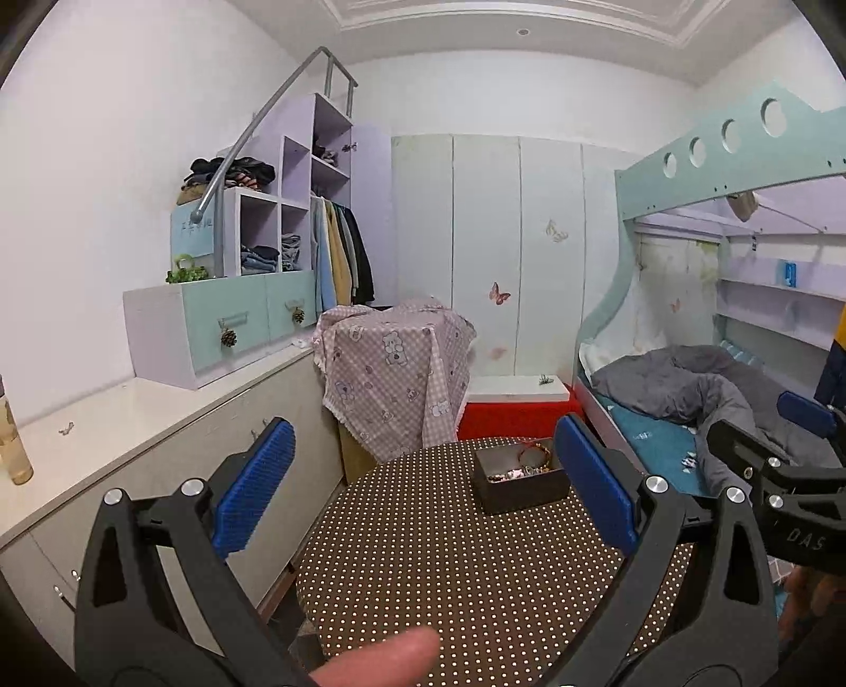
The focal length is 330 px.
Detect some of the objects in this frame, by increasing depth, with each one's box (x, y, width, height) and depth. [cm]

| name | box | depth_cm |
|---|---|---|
| dark brown storage box | [473, 439, 98, 75] | 41.8 |
| brown pine cone | [221, 329, 16, 19] | 81.9 |
| folded dark clothes | [191, 156, 85, 30] | 100.2 |
| folded dark clothes | [252, 245, 28, 16] | 107.9 |
| pink checkered cloth | [312, 299, 164, 164] | 124.0 |
| hanging clothes | [311, 197, 27, 115] | 139.3 |
| hanging clothes | [324, 200, 28, 105] | 146.9 |
| hanging clothes | [333, 203, 26, 100] | 157.7 |
| hanging clothes | [342, 207, 33, 97] | 172.0 |

